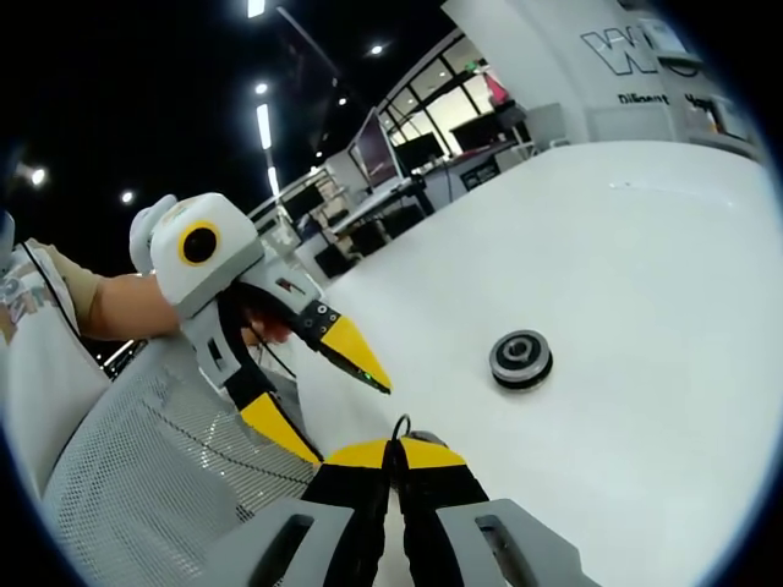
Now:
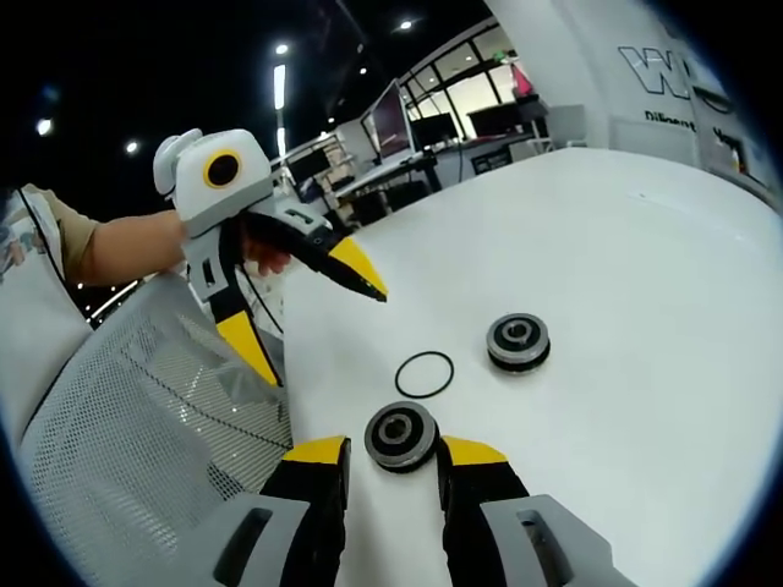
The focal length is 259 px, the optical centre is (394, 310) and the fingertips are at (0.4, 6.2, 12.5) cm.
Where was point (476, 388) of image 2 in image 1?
[483, 410]
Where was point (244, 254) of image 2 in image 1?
[248, 318]
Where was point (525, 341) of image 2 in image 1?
[527, 358]
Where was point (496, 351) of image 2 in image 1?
[499, 372]
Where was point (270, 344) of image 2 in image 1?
[285, 388]
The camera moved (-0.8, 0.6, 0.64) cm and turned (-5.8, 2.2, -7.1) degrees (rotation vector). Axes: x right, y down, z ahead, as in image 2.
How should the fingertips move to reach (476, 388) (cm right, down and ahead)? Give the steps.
In image 1: (483, 410)
Lens distortion: too large to triangulate
Depth by eye ~ 15.5 cm
Right of the camera ~ 5.3 cm
Down from the camera ~ 5.0 cm
From the fingertips = (right, down, depth) - fingertips = (5.3, 5.0, 15.5) - (0.4, 6.2, 12.5) = (4.9, -1.2, 3.0) cm
Is that point where the fingertips would close? no
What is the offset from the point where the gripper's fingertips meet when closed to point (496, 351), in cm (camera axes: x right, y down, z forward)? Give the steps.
In image 1: (499, 372)
Lens distortion: too large to triangulate
Depth by eye ~ 14.9 cm
Right of the camera ~ 6.2 cm
Down from the camera ~ 2.5 cm
From the fingertips = (right, down, depth) - fingertips = (6.2, 2.5, 14.9) - (0.4, 6.2, 12.5) = (5.8, -3.7, 2.4) cm
Is that point where the fingertips would close? no
